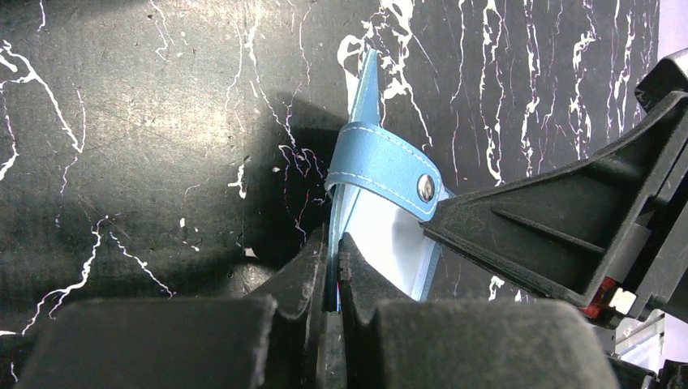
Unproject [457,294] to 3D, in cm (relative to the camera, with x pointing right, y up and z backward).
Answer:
(8.8, -7.2, -25.9)

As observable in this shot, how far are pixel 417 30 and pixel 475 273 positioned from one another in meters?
0.18

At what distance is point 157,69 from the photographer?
14.5 centimetres

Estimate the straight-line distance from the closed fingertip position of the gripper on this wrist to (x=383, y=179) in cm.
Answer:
4.9

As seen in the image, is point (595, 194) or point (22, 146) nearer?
point (22, 146)

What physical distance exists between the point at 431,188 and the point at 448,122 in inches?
5.70

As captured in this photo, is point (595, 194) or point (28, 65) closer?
point (28, 65)

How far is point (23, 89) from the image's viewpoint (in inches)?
4.80

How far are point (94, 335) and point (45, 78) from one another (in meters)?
0.14

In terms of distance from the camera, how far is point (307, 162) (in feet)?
0.61

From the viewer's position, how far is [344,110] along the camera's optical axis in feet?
0.65

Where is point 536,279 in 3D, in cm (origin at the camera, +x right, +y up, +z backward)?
(8.8, -3.6, -15.4)

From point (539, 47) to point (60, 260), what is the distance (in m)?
0.38

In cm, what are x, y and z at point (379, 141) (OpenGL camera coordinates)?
(1.3, 1.8, -11.0)

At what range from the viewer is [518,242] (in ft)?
0.54

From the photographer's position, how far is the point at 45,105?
125 millimetres

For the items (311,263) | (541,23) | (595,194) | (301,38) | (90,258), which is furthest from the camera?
(541,23)

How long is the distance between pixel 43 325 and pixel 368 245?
0.14m

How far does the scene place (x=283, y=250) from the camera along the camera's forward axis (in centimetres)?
18.0

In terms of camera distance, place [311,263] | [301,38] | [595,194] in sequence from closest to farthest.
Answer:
1. [311,263]
2. [595,194]
3. [301,38]

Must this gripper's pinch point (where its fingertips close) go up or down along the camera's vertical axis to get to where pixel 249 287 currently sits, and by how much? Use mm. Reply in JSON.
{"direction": "down", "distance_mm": 26}

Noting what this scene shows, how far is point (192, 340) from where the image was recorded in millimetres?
32

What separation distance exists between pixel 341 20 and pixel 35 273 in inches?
7.18

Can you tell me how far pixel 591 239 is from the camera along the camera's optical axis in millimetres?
155

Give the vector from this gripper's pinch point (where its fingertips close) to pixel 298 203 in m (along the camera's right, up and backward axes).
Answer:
(-0.018, 0.015, -0.034)

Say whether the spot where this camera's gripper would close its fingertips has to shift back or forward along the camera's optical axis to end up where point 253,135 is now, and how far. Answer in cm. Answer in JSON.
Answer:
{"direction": "forward", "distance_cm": 2.0}

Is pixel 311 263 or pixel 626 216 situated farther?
pixel 626 216
